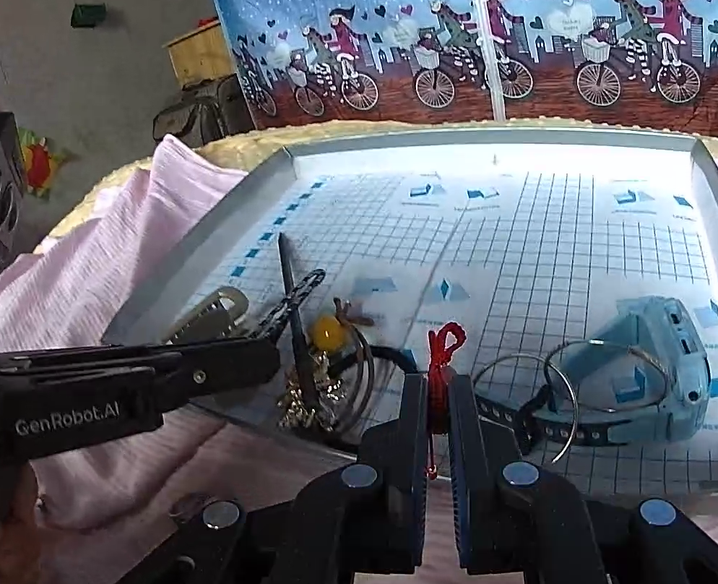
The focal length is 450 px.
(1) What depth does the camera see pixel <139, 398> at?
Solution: 112 millimeters
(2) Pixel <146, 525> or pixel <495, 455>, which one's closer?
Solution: Pixel <495, 455>
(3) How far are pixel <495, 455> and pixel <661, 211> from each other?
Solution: 230 millimeters
